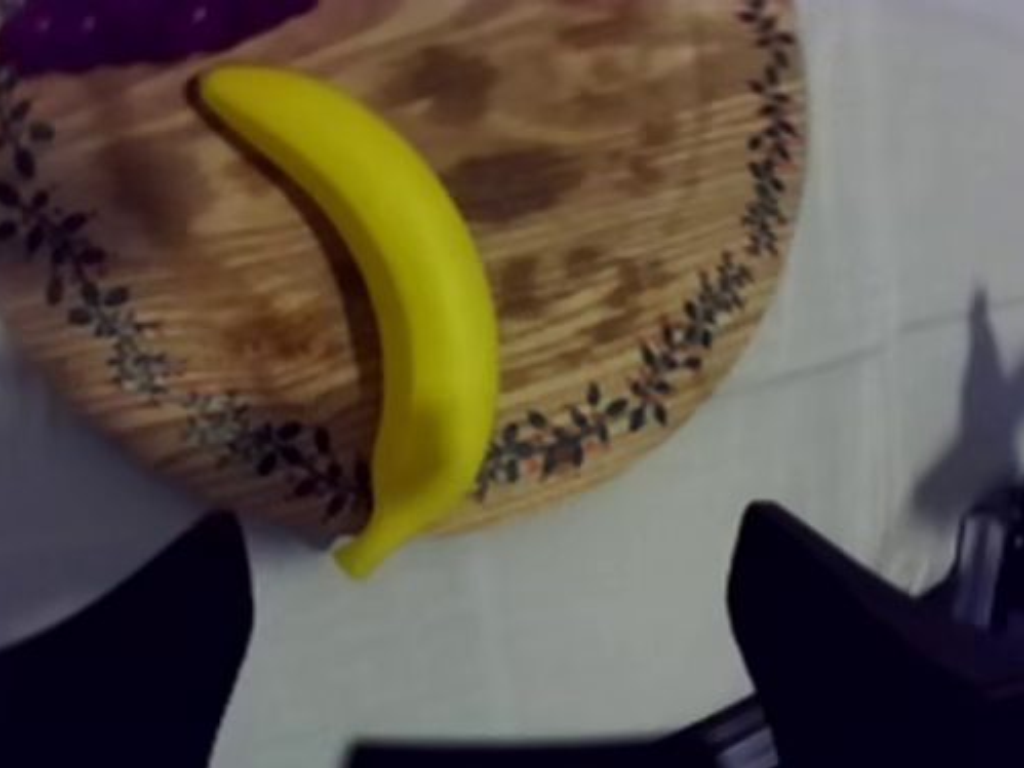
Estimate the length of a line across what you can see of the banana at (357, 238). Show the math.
Real size ≈ 14.2 cm
Endpoints: (309, 76), (441, 519)
Size in the image = √((441 − 309)² + (519 − 76)²) = 462 px
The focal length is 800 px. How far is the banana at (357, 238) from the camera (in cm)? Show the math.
Distance from the camera = focal length × real size ÷ size in the image = 800 × 14.2 ÷ 462 = 24.6 cm
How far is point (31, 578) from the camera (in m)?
0.223
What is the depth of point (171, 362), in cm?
22.9
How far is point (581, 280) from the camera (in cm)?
28.7
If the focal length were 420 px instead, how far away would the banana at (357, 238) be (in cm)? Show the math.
Distance from the camera = focal length × real size ÷ size in the image = 420 × 14.2 ÷ 462 = 12.9 cm
